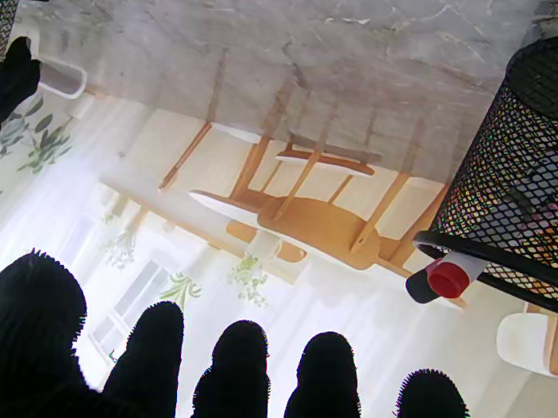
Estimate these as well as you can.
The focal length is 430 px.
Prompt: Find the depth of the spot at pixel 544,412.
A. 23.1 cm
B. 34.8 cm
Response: B

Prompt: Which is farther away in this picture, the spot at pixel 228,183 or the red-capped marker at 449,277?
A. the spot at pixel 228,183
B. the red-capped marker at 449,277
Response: A

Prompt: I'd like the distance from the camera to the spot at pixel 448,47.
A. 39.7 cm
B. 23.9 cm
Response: B

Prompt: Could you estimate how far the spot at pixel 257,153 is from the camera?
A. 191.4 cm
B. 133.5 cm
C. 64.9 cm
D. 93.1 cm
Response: C

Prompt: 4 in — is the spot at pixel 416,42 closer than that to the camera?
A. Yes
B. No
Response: B

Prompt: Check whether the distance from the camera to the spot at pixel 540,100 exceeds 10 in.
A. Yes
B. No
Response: B

